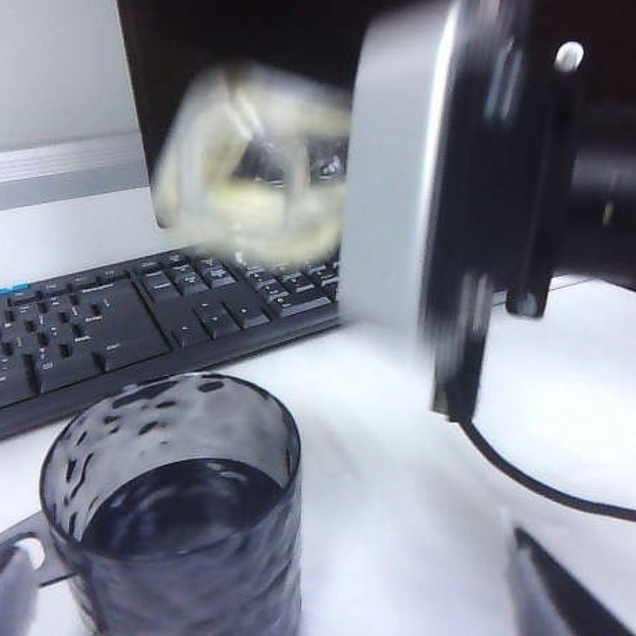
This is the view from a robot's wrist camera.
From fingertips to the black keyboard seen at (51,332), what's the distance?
0.317 metres
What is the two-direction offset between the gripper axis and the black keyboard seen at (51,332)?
left 0.156 metres, down 0.115 metres
